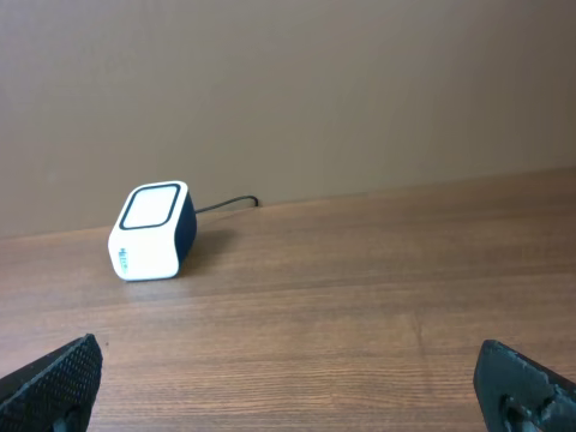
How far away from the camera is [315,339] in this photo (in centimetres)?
35.4

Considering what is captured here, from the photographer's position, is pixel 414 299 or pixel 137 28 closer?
pixel 414 299

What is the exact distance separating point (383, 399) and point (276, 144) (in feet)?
1.341

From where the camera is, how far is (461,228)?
48.1cm

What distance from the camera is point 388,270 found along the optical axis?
429mm

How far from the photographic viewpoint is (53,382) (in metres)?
0.076

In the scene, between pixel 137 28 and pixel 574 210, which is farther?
pixel 137 28

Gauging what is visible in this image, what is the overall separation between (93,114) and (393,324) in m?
0.534

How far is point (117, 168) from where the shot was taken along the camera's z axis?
2.093ft

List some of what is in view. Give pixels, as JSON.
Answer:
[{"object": "cable", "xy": [241, 197]}]

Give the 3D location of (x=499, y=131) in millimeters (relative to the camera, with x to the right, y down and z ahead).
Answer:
(311, -124, 568)

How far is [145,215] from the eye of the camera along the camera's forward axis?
50.5cm

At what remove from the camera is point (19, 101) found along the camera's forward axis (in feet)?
1.965

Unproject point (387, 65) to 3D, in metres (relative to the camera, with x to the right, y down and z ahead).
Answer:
(0.138, -0.210, 0.539)

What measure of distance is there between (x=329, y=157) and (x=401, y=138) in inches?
4.38

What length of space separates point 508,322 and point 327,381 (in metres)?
0.165

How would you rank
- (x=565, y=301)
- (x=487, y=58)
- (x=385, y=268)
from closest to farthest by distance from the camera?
(x=565, y=301), (x=385, y=268), (x=487, y=58)

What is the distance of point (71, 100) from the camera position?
593 mm
